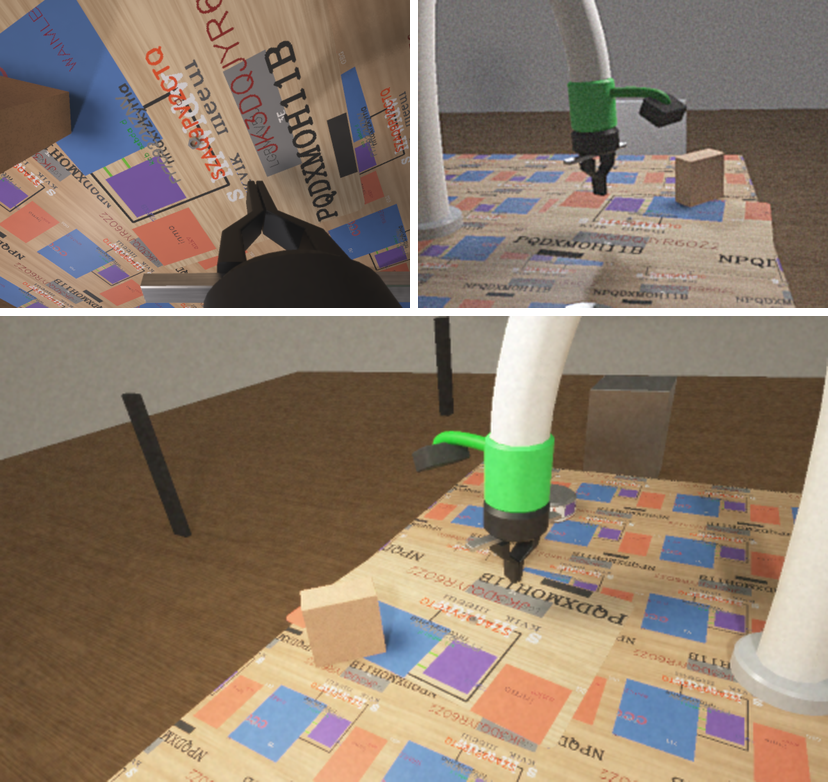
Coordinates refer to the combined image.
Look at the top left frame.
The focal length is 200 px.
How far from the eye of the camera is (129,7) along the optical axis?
5.42 inches

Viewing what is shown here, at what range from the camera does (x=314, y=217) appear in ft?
0.713

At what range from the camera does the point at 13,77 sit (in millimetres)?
158

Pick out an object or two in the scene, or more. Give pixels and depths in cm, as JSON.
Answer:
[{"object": "nut", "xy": [193, 146], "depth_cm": 17.9}]

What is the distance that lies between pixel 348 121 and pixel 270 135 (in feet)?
0.216

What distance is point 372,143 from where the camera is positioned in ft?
0.587

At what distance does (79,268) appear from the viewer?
260mm

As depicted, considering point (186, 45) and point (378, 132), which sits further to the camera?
point (378, 132)

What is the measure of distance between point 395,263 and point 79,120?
15.20 inches

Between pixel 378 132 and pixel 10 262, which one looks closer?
pixel 378 132

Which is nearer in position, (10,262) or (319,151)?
(319,151)

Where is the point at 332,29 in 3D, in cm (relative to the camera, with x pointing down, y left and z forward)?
(-8.8, -8.9, 14.2)

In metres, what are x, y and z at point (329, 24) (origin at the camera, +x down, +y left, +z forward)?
(-0.090, -0.087, 0.140)

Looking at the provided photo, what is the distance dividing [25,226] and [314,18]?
0.342 m

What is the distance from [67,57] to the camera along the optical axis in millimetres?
152

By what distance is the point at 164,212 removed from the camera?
0.217 meters

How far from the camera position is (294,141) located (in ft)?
0.587
